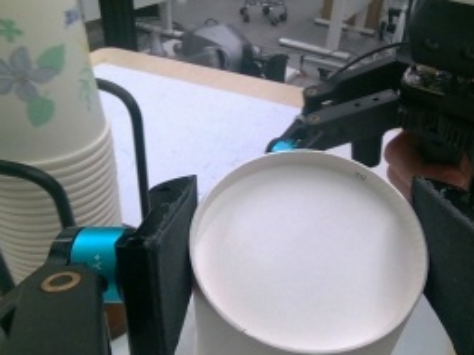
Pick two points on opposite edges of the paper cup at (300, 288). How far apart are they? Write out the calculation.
True span ≈ 4.7 cm
Edges: (196, 288), (421, 288)
Span in pixels = 421 − 196 = 225 px
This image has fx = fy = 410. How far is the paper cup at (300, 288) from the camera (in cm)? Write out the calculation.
Distance = focal length × true span / span in pixels = 410 × 4.7 / 225 = 8.6 cm
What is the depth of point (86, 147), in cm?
20.1
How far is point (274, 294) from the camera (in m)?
0.08
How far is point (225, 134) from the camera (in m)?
0.47
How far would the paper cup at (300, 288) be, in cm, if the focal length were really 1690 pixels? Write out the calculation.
Distance = focal length × true span / span in pixels = 1690 × 4.7 / 225 = 35.3 cm
